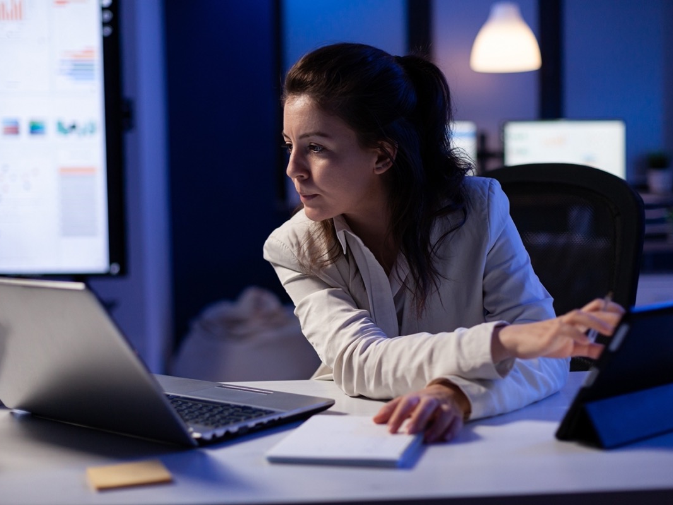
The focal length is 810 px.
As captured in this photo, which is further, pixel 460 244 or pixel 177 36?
pixel 177 36

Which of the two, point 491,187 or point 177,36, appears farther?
point 177,36

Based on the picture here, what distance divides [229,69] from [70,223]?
2360mm

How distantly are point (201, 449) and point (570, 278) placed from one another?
92cm

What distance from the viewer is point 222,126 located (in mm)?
4130

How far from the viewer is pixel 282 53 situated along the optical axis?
4.20 meters

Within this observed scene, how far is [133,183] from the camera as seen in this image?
305 centimetres

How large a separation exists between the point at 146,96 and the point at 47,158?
142cm

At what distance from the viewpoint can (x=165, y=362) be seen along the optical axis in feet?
12.6

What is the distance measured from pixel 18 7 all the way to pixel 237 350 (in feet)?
6.32

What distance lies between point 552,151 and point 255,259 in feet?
5.19

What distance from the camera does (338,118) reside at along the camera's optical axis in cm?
125

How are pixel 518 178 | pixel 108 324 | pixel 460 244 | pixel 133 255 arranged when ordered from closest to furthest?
pixel 108 324, pixel 460 244, pixel 518 178, pixel 133 255

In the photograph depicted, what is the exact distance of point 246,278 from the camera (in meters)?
4.23

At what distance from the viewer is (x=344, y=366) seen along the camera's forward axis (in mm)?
1076

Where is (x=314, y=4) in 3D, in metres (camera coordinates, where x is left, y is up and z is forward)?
(0.11, 1.29, 4.22)

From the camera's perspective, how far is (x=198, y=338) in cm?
369

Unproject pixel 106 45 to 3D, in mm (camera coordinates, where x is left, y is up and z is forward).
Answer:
(520, 467, 1842)

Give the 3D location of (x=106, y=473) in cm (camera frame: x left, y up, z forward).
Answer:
(21, -20, 75)

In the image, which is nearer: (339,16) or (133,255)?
(133,255)

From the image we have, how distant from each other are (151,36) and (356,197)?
2.54m

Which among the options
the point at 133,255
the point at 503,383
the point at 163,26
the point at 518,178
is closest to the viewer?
the point at 503,383

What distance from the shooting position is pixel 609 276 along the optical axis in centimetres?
146
